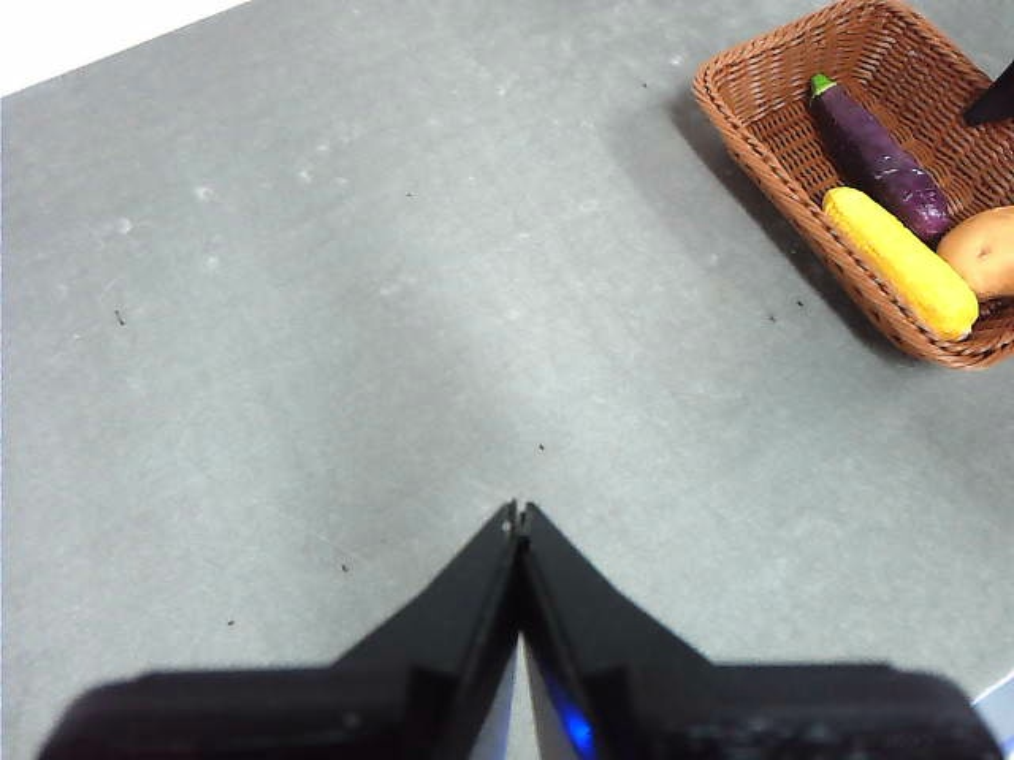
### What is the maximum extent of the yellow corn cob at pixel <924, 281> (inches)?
Approx. 5.1 inches

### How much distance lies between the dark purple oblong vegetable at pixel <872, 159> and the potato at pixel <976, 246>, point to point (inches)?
Approx. 4.1 inches

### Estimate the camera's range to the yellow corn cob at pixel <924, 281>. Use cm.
Approx. 45.4 centimeters

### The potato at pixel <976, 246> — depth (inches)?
Approx. 18.2 inches

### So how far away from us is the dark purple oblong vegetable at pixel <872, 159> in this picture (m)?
Approx. 0.524 meters

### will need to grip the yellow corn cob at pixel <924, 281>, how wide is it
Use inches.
Approx. 1.4 inches

